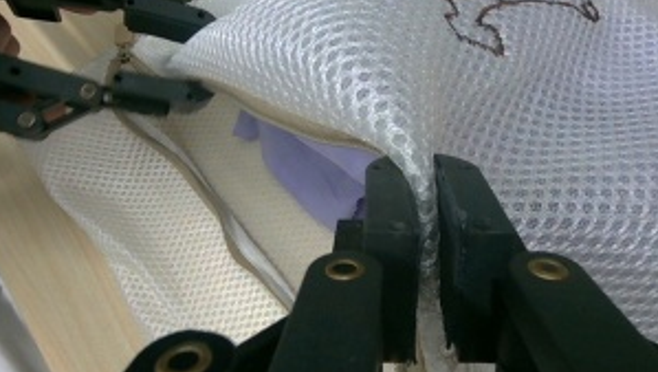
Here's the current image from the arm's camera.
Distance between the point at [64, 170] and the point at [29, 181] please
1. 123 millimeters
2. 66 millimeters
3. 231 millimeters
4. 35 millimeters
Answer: 4
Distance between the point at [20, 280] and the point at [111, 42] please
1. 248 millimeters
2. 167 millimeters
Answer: 2
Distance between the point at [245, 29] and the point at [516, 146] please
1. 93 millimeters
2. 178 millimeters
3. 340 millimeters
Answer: 1
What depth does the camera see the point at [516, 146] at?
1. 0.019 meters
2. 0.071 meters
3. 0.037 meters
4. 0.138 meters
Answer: 4
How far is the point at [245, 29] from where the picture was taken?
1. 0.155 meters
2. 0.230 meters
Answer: 1
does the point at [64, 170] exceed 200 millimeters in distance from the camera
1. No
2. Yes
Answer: 2
